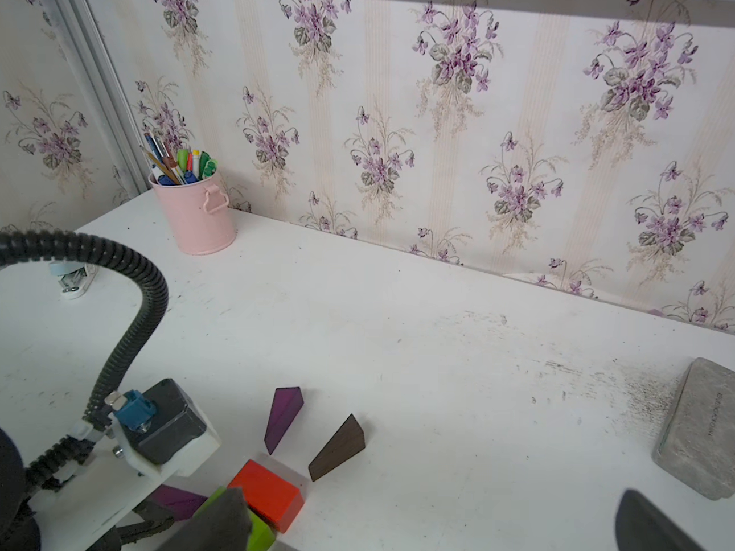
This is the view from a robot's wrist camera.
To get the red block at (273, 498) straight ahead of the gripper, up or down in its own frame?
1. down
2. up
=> 1
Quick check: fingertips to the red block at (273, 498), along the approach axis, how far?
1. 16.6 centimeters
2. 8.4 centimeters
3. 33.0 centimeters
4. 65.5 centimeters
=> 1
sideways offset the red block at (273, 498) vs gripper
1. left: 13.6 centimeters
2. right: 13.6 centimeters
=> 1
